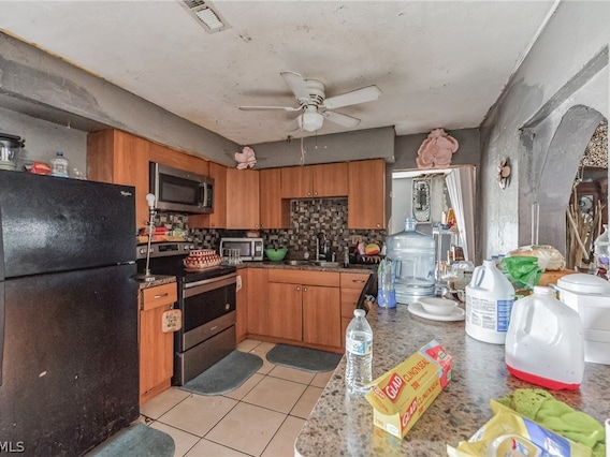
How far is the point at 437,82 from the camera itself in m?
2.10

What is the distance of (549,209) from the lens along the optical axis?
1828 mm

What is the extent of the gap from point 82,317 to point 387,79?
7.99ft

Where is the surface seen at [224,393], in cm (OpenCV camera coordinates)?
(-62, 126, 216)

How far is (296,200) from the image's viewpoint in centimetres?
375

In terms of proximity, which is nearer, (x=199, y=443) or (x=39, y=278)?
(x=39, y=278)

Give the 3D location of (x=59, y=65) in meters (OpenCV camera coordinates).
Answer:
(-1.55, -1.03, 1.72)

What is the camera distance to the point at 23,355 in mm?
1286

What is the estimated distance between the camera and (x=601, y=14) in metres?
1.06

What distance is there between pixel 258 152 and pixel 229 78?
1608 mm

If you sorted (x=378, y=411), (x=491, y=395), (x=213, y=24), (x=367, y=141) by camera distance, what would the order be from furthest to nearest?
(x=367, y=141)
(x=213, y=24)
(x=491, y=395)
(x=378, y=411)

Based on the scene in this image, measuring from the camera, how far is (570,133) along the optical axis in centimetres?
162

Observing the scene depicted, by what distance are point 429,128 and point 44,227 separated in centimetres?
330

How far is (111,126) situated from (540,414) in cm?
268

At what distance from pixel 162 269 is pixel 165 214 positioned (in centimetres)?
67

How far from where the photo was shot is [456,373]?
2.65ft

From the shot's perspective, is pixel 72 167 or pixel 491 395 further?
pixel 72 167

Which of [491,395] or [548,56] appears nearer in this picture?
[491,395]

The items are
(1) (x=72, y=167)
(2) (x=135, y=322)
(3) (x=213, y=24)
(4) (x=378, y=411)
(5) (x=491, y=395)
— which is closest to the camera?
(4) (x=378, y=411)

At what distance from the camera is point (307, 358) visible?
277 cm

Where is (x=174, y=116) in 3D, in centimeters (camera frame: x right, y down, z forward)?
(-123, -105, 261)

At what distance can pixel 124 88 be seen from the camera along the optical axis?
2111 millimetres

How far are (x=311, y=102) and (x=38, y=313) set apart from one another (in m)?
2.01
